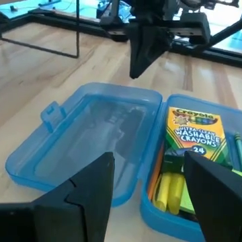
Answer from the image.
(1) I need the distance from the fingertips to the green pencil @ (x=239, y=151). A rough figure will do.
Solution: approx. 0.25 meters
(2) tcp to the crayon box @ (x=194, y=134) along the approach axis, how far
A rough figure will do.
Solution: approx. 0.14 meters
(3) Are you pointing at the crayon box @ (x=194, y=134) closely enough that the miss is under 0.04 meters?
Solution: no
